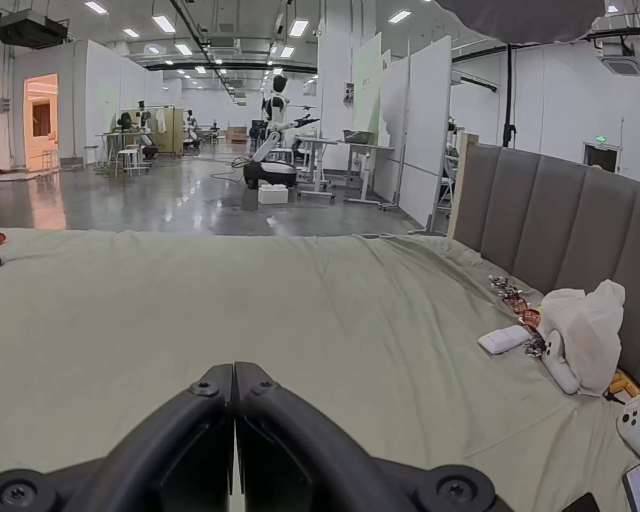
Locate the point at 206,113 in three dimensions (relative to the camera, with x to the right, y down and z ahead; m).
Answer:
(-2.394, -3.152, 5.983)

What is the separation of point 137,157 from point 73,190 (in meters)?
1.440

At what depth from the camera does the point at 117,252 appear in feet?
2.254

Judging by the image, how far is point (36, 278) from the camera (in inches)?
19.21

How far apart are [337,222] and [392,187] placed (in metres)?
1.102

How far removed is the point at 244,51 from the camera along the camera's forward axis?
605.6 cm

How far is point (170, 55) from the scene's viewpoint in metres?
5.530

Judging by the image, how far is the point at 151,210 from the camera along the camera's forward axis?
9.197 feet

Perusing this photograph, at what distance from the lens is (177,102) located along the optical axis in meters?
5.748

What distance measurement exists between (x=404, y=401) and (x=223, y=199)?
334.5 cm

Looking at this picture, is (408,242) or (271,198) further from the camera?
(271,198)

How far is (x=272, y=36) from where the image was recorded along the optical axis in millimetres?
5989

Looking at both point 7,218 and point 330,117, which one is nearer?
point 7,218

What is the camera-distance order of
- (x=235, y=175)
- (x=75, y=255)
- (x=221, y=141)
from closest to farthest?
(x=75, y=255)
(x=235, y=175)
(x=221, y=141)

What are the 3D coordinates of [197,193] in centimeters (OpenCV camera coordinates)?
(-150.8, -78.5, 357.7)

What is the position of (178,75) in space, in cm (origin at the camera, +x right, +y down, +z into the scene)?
(-298.8, -409.1, 560.4)

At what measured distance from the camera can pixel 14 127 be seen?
3930mm

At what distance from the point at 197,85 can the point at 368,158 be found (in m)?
4.667

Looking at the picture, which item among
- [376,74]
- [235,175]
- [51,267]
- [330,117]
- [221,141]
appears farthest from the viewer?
[221,141]

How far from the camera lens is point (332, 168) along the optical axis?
509.6cm

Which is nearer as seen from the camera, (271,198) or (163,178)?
(271,198)

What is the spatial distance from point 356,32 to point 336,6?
0.637 m

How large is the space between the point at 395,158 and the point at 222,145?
412.1 cm
